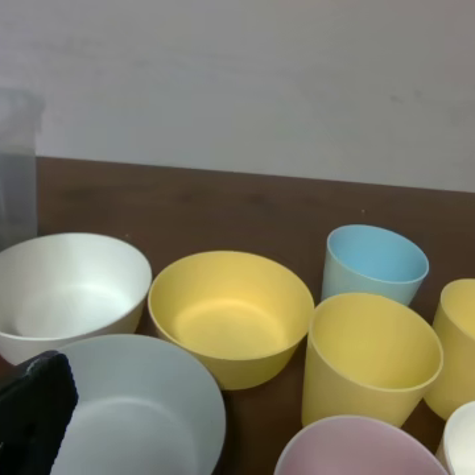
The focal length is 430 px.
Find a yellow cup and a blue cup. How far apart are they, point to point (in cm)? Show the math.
Yellow cup: at (374, 358), depth ≈ 28.3 cm
Blue cup: at (376, 263), depth ≈ 35.4 cm
Offset across the image ≈ 6.1 cm
Depth offset = 35.4 - 28.3 = 7.1 cm
Straight-line distance = sqrt(offset across the image^2 + depth offset^2) = sqrt(6.1^2 + 7.1^2) = 9.4 cm
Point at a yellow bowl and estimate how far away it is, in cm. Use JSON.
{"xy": [230, 302], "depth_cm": 36.5}
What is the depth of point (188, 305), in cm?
34.5
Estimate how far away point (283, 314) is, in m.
0.348
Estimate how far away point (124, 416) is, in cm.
26.2
